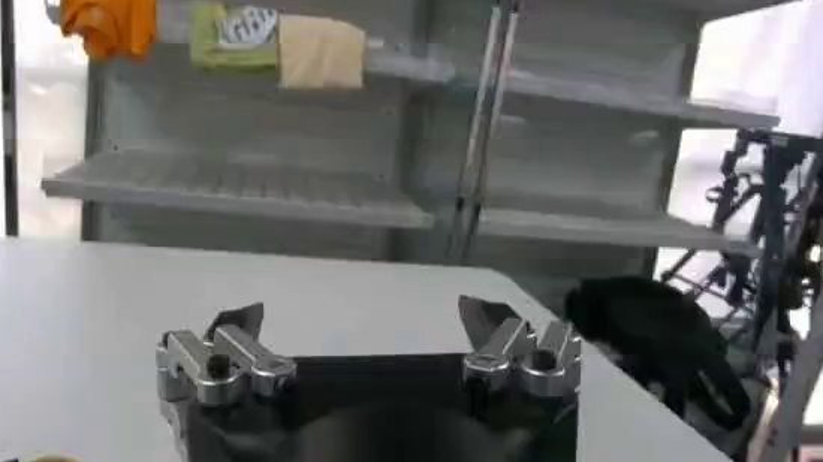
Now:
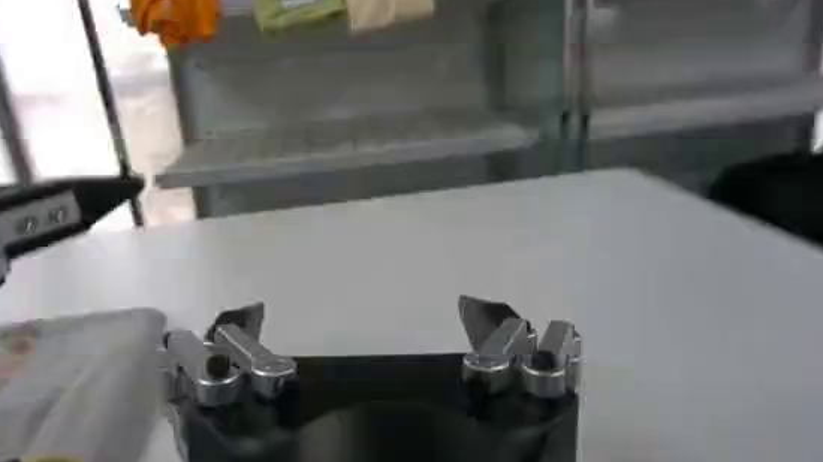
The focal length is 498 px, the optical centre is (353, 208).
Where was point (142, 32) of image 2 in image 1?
[66, 32]
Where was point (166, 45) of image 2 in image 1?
[89, 53]
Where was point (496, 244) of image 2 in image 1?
[370, 320]
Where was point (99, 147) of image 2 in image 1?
out of view
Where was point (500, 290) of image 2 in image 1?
hidden
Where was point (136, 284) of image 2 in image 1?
out of view
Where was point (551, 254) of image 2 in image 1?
[417, 338]
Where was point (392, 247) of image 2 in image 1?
[273, 306]
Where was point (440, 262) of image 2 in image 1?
[315, 329]
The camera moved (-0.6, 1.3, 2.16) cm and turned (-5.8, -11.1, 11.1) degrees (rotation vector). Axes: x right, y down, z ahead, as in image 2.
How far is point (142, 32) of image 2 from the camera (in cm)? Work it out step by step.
In image 1: (66, 32)
Lens distortion: small
With the camera's turn undone = (66, 32) rotated by (5.8, 11.1, -11.1) degrees = (145, 40)
Shift in y = 40 - 32 = 8 px, too small to triangulate
Depth by eye ≈ 106.8 cm
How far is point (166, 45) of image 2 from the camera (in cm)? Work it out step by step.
In image 1: (89, 53)
Lens distortion: small
With the camera's turn undone = (89, 53) rotated by (5.8, 11.1, -11.1) degrees = (169, 54)
Shift in y = 54 - 45 = 9 px, too small to triangulate
Depth by eye ≈ 107.5 cm
